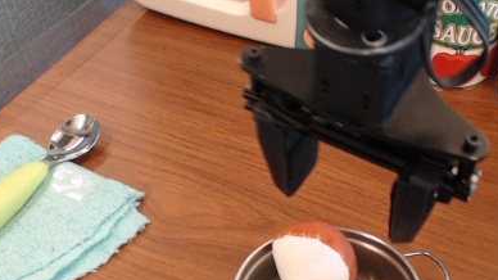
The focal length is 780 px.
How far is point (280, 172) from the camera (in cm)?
33.5
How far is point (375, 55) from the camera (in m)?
0.247
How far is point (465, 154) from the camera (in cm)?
27.7
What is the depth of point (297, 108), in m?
0.313
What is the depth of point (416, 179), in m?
0.290
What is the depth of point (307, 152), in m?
0.343
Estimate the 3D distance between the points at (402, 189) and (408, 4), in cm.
7.6
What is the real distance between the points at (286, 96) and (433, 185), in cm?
6.8
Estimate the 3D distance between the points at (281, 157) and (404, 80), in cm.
6.6
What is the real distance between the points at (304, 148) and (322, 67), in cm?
7.0
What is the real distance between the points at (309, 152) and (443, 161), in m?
0.076
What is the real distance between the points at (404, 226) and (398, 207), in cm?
1.3
